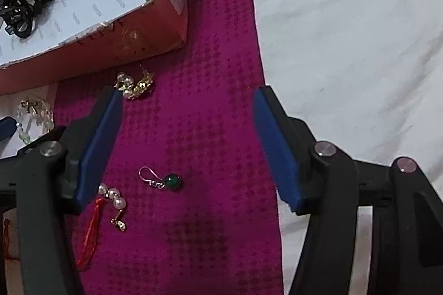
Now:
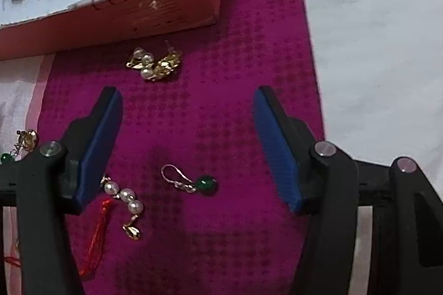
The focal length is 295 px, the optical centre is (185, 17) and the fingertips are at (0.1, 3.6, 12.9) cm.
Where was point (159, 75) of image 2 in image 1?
[137, 94]
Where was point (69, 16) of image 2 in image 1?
[61, 51]
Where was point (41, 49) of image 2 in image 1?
[44, 80]
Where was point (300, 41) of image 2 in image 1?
[250, 55]
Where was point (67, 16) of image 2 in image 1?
[60, 51]
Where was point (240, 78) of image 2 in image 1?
[201, 91]
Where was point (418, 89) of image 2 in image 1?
[363, 90]
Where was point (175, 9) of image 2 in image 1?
[146, 38]
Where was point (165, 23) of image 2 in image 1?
[141, 50]
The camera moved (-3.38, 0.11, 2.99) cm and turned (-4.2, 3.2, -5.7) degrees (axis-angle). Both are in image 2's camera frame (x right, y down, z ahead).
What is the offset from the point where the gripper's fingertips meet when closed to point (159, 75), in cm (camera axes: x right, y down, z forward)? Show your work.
Same point in image 1: (137, 94)
Lens distortion: small
With the camera's turn undone = (137, 94) rotated by (4.2, -3.2, 5.7) degrees = (114, 66)
Shift in x = 114 − 159 = -45 px
Pixels from centre = 114 − 185 = -71 px
Depth = (focal length × move right − pixels from centre × move ahead) / shift = (295 × (-3.38) − (-71) × 2.99) / (-45) = (-997.1 − (-212.29)) / (-45) = -784.81 / (-45) = 17.4 cm
Right of the camera = (x − centre x) × depth / focal length = (159 − 185) × 17.4 / 295 = -1.5 cm
Down from the camera = (y − centre y) × depth / focal length = (75 − 17) × 17.4 / 295 = 3.4 cm
Offset = (right, down, depth) − fingertips = (-1.5, 3.4, 17.4) − (0.1, 3.6, 12.9) = (-1.6, -0.2, 4.5) cm
Between the fingers? no
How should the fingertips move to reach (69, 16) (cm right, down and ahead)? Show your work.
Same point in image 1: (61, 51)
Lens distortion: too large to triangulate
Estimated depth ≈ 16.4 cm
Right of the camera ≈ -6.8 cm
Down from the camera ≈ -0.1 cm
Offset = (right, down, depth) − fingertips = (-6.8, -0.1, 16.4) − (0.1, 3.6, 12.9) = (-6.9, -3.7, 3.5) cm
Between the fingers? no
